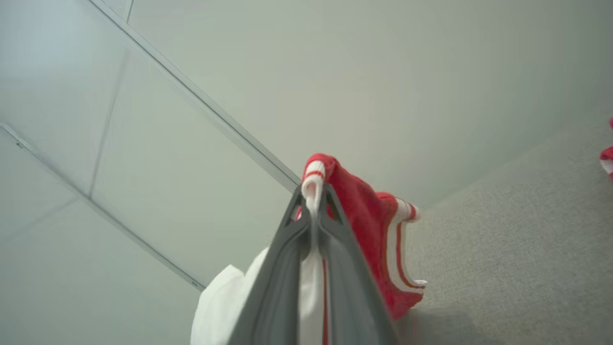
(1) camera to the point at [564, 20] distance pls
Options: 41.1 cm | 26.7 cm | 17.3 cm
Solution: 41.1 cm
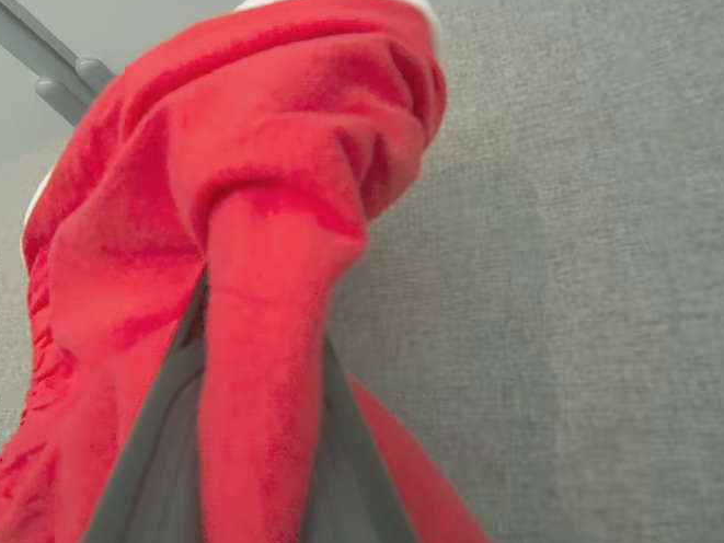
(2) camera to the point at [624, 457] distance pls
Options: 7.0 cm | 14.0 cm | 3.5 cm | 1.7 cm
Solution: 14.0 cm
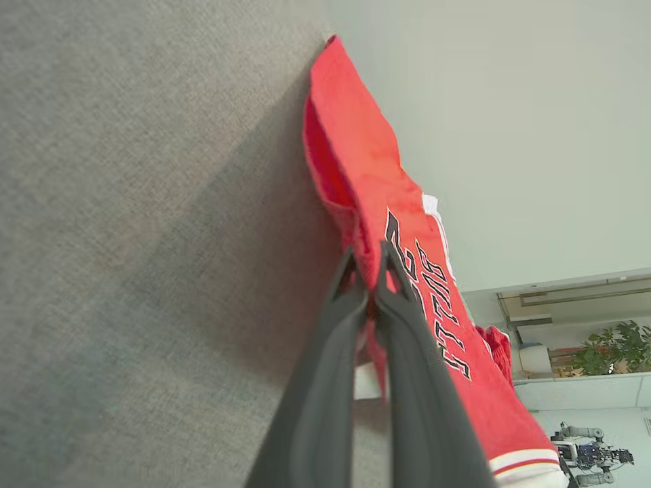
(3) camera to the point at [24, 106] distance pls
Options: 10.7 cm | 54.4 cm | 31.7 cm | 18.4 cm
Solution: 10.7 cm
